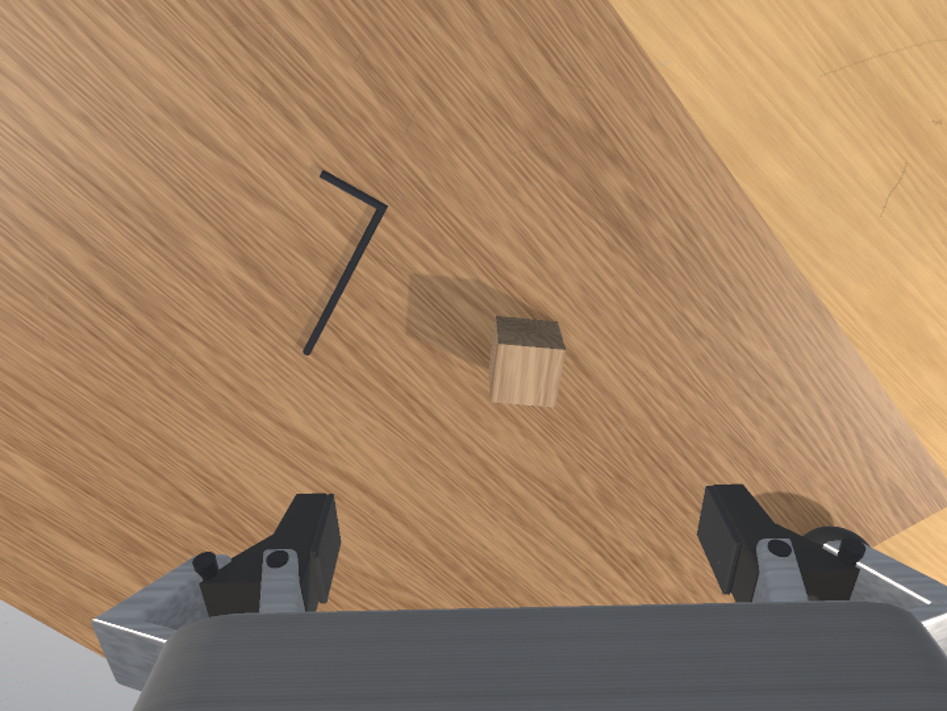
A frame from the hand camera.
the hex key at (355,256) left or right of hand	left
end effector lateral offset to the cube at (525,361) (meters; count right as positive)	0.011
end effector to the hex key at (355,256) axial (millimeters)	132
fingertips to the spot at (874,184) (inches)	8.2
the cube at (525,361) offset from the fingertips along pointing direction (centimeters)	10.8
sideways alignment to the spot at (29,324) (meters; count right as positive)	-0.204
